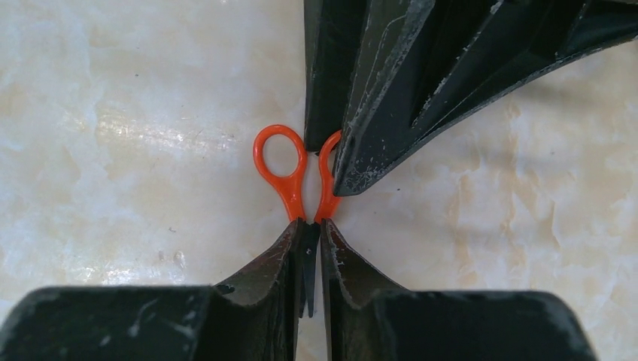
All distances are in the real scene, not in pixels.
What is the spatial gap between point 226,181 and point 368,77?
82 mm

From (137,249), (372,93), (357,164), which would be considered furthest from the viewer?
(137,249)

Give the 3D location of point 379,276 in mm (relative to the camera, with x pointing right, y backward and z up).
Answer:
(16, -86, -25)

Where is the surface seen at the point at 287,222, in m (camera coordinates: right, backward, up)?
(-0.015, -0.151, -0.018)

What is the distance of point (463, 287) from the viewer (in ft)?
0.565

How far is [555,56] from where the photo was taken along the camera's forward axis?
3.96 inches

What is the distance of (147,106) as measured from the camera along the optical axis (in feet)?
0.449

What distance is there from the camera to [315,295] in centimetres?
15.6

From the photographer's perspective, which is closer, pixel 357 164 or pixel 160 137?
pixel 357 164

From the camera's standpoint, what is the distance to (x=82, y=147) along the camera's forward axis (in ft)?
0.435

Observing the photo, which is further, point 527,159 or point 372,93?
point 527,159

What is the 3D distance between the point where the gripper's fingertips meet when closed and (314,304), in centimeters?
3.8

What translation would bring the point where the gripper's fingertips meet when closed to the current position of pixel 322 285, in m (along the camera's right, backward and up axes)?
(0.005, -0.007, -0.029)

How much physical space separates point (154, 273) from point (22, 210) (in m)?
0.057

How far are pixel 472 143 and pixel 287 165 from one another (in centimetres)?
9.7

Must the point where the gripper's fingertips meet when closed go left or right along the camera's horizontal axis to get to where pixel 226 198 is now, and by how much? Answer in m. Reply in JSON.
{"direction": "left", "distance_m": 0.038}

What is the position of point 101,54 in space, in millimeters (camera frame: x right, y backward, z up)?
(-90, -132, 53)

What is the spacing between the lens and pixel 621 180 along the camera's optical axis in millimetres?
191

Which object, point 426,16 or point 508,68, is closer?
point 426,16

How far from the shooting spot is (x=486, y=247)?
0.174 m

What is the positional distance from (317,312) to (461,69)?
121 mm

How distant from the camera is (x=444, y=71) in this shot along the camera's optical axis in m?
0.096

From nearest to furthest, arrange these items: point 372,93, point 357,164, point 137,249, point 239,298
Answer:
point 239,298
point 372,93
point 357,164
point 137,249

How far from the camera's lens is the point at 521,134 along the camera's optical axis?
175 mm

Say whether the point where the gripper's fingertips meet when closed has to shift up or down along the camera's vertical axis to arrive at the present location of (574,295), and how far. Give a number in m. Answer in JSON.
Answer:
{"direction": "down", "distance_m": 0.045}

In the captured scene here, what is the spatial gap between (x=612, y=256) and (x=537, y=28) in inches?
6.60

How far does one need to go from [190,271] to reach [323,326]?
0.221ft
